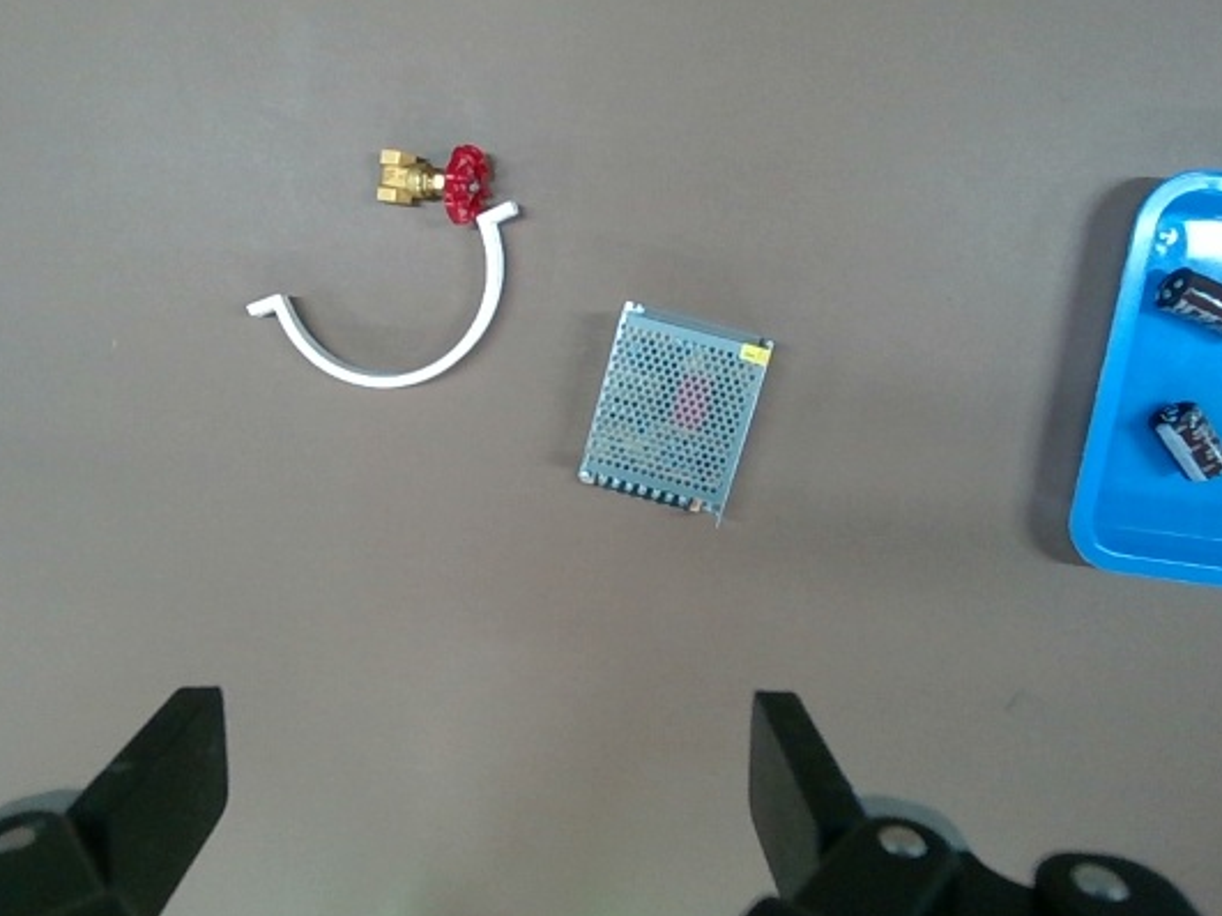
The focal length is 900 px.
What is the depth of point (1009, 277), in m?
0.595
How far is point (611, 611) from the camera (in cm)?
65.3
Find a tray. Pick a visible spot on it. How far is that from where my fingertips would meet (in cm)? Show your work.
Where the fingertips would meet: at (487, 740), depth ≈ 16.4 cm
Tray: at (1147, 521), depth ≈ 61.1 cm
Ahead = object depth − fingertip depth = 61.1 − 16.4 = 44.7 cm
Right of the fingertips ≈ 42.7 cm
Down from the fingertips ≈ 1.9 cm
Straight-line distance = √(ahead² + right² + down²) = √(44.7² + 42.7² + 1.9²) = 61.8 cm
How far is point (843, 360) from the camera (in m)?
0.612
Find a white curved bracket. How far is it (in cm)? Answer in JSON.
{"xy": [277, 307], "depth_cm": 62.3}
